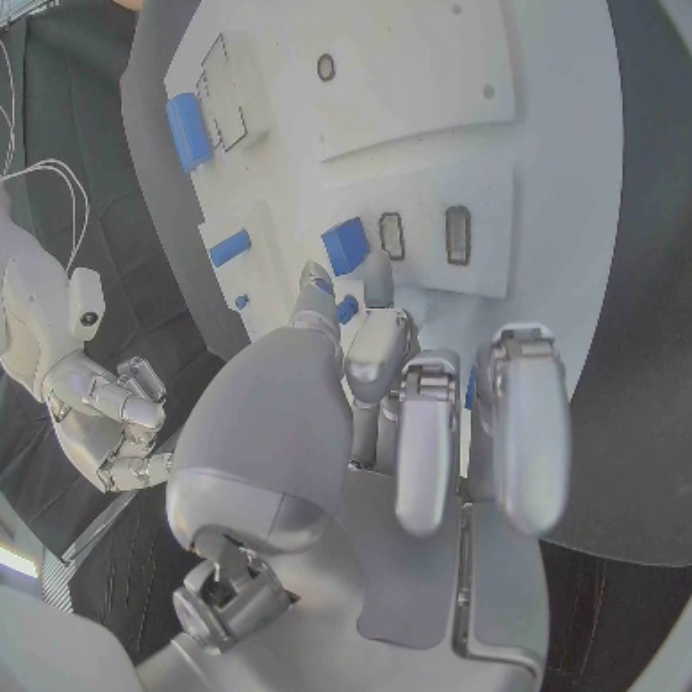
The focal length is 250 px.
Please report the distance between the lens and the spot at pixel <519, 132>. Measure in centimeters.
7.1 cm from the camera.
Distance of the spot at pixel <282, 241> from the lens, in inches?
Roughly 7.7 in from the viewpoint.
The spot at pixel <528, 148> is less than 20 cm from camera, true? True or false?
true
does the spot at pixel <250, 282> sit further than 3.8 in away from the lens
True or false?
true
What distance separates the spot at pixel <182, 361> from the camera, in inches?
42.7 in.
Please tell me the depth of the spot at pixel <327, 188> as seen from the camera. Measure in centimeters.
Its depth is about 14.1 cm.
